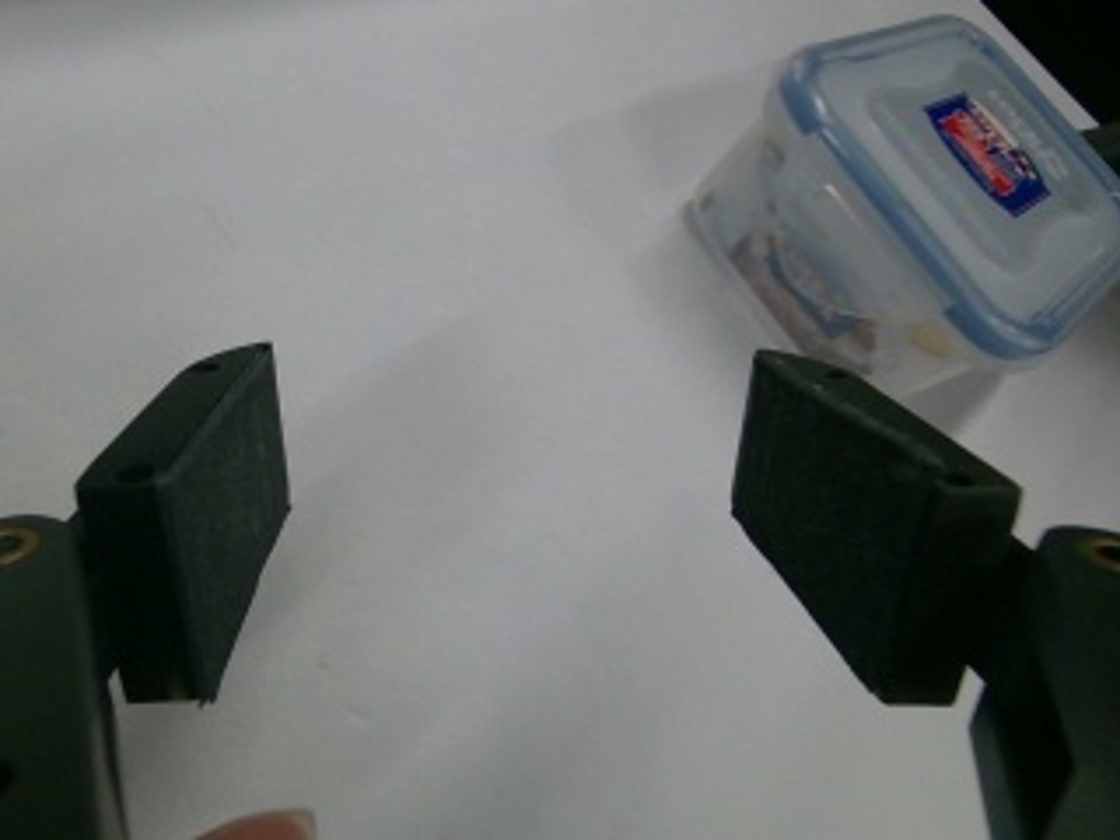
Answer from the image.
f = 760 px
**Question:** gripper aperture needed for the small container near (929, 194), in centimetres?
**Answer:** My estimate is 9 centimetres.

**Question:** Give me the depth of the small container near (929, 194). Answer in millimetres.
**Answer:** Roughly 179 millimetres.

